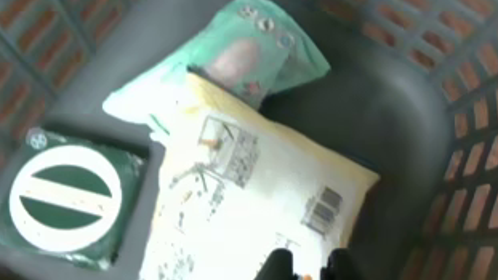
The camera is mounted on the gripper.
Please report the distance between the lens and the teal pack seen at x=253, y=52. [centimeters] 32.1 cm
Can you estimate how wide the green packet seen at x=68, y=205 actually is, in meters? 0.063 m
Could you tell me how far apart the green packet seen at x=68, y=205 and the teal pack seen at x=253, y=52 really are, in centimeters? 13.6 cm
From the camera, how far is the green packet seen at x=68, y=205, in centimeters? 27.8 cm
